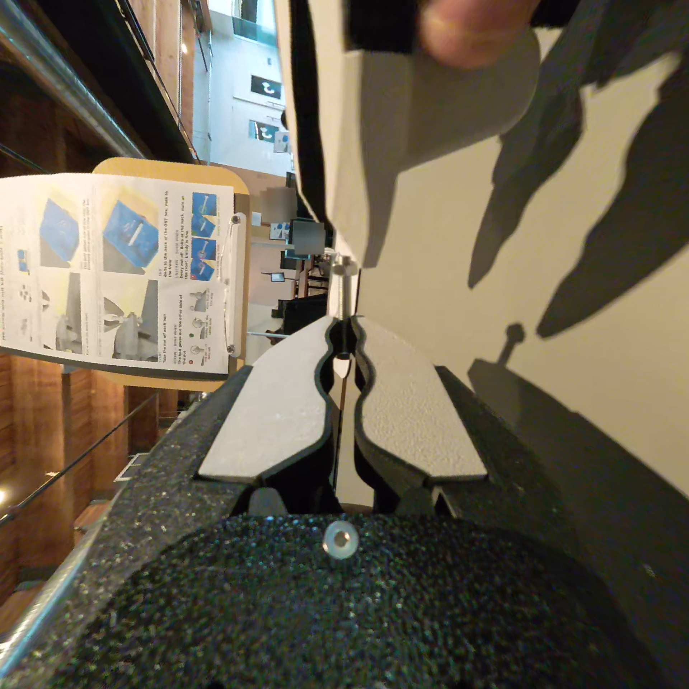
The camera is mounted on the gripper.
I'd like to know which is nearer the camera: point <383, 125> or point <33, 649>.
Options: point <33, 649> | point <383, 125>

point <383, 125>

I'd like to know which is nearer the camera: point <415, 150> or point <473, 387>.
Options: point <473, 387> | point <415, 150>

point <415, 150>

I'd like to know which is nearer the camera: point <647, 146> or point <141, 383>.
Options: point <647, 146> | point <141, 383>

point <647, 146>

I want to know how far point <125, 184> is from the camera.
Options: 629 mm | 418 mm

418 mm

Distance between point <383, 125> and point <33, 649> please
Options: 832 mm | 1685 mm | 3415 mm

3415 mm

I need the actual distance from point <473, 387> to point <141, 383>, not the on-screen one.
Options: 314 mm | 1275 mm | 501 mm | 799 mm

501 mm

